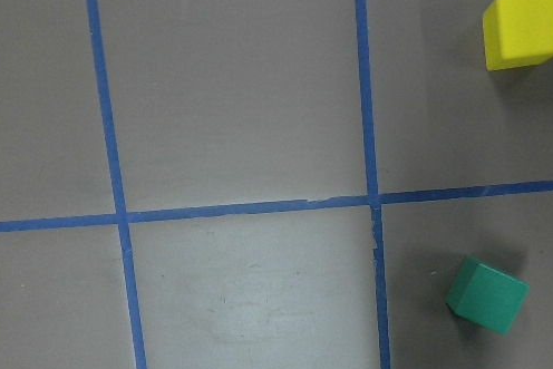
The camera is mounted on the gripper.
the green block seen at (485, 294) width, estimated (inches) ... 2
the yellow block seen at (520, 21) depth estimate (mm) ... 414
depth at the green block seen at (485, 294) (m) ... 0.45
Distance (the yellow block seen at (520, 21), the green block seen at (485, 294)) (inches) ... 9
